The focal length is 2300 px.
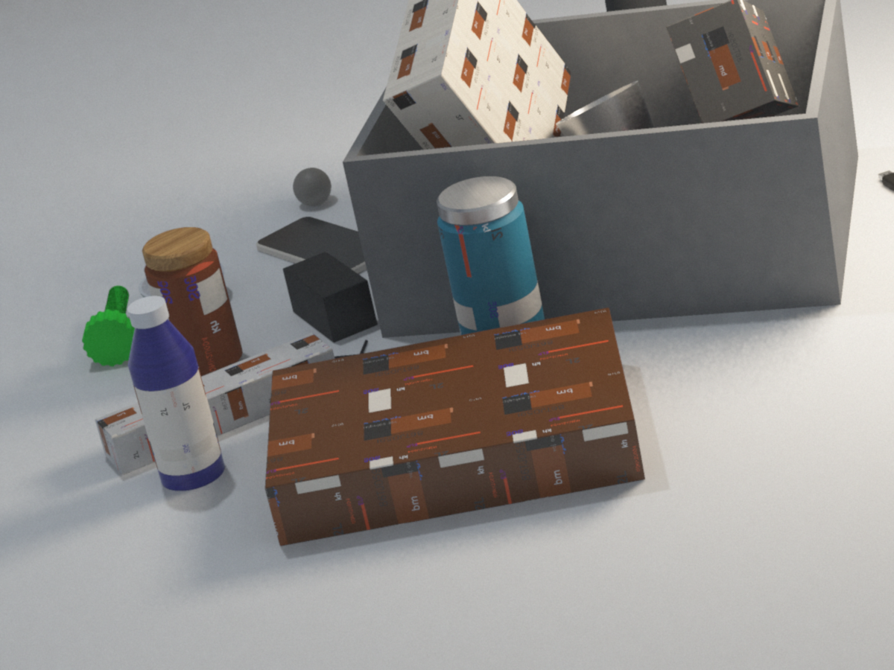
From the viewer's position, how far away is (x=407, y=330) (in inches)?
79.34

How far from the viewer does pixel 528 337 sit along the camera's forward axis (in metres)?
1.855

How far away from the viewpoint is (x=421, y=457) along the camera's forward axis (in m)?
1.716

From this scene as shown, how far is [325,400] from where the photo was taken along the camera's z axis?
5.990 feet

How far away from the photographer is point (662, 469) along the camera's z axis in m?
1.738

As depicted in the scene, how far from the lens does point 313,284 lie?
6.690 ft

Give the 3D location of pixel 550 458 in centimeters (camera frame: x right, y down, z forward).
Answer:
(7.7, 9.2, 171.8)

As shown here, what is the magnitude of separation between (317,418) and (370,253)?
0.232 metres

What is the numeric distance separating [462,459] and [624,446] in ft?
0.398

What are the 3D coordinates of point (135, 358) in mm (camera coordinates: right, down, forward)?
(-244, 18, 1806)

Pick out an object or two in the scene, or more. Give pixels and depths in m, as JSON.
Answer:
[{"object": "bottle", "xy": [172, 400], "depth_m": 1.810}, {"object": "jar", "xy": [194, 294], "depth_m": 1.975}]

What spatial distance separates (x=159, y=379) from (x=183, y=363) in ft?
0.073

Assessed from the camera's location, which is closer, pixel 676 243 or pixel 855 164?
pixel 676 243

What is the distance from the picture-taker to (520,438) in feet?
5.621

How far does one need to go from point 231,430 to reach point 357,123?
65.7 cm

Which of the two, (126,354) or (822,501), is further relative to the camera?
(126,354)

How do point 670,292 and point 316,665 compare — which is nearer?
point 316,665

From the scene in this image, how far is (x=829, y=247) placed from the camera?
1.895 meters
